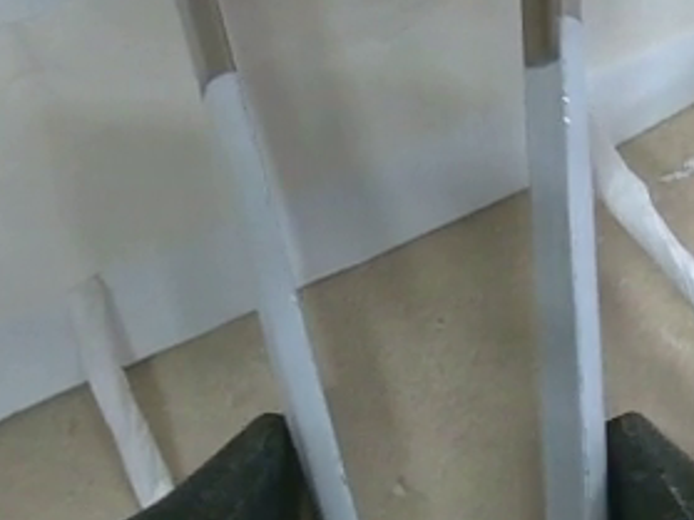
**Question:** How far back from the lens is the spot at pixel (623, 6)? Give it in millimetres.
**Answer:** 157 millimetres

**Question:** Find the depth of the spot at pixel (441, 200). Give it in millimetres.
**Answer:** 156 millimetres

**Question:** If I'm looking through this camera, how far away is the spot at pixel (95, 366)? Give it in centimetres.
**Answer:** 15.9 centimetres

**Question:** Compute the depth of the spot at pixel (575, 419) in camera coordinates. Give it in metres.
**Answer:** 0.148 metres

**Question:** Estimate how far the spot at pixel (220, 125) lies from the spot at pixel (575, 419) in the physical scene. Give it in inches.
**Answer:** 2.6 inches

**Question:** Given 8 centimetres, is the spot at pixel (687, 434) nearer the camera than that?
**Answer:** No

